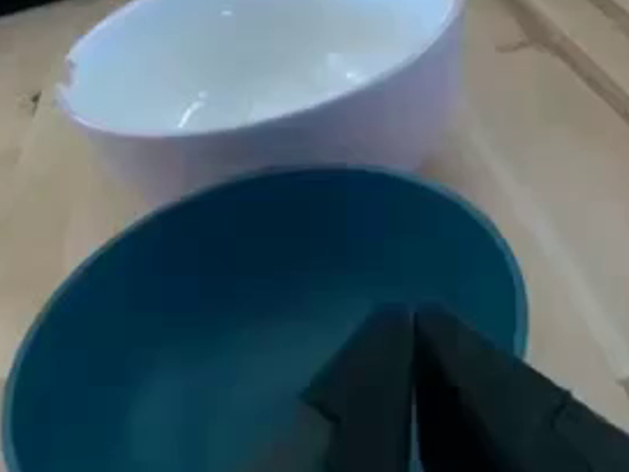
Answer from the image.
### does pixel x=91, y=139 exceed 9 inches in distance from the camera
Yep.

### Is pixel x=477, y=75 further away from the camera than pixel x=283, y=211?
Yep.

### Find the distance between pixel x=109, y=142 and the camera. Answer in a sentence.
It's roughly 11.2 inches from the lens.

